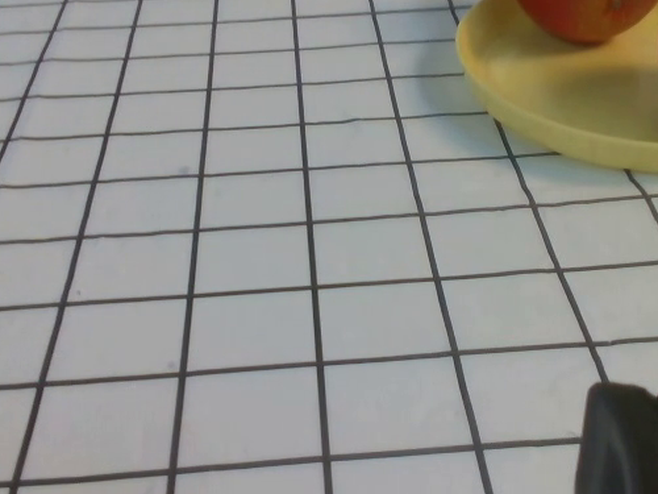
| 3D dist point 170,295 to point 163,223 | 1.8 inches |
| point 557,92 camera distance | 16.4 inches |
| point 453,295 depth (from camera) | 12.3 inches |
| estimated 3D distance, point 557,92 to point 453,295 | 6.3 inches |
